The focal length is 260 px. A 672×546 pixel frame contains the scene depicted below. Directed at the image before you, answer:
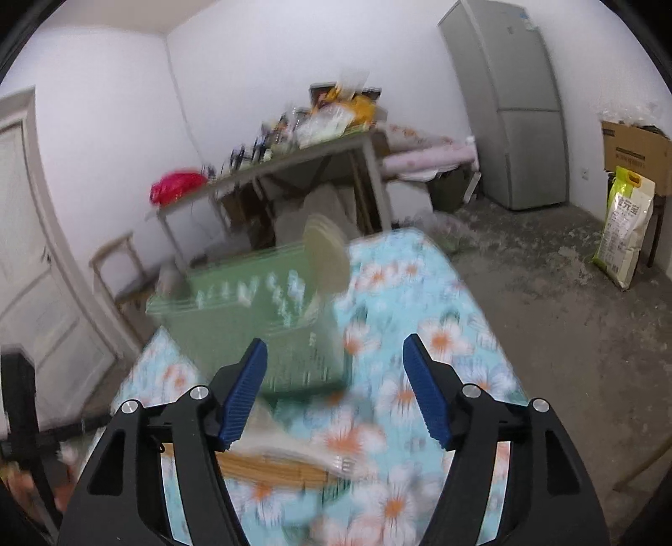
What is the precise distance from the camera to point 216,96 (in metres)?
1.85

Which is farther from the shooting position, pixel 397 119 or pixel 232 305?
pixel 397 119

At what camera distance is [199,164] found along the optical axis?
2216mm

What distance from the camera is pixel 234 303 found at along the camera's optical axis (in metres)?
0.18

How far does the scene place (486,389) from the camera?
0.608 feet

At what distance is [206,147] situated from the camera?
212.2 cm

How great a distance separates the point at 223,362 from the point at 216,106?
261.1cm

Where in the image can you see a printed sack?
(627, 226)

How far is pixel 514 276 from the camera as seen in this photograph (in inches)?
39.31

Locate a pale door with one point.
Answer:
(37, 269)

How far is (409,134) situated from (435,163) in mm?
352

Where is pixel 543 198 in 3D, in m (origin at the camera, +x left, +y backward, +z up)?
(-1.587, -1.398, 0.598)

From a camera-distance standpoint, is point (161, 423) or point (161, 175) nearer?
point (161, 423)

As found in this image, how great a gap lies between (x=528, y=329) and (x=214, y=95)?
2.91m

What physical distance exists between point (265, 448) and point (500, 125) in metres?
2.00

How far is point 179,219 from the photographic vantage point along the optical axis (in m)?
1.83

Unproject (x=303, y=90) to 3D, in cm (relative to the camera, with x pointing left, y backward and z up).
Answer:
(24.9, -177.3, 159.9)

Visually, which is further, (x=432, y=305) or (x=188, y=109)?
(x=188, y=109)

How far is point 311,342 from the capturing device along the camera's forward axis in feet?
0.68
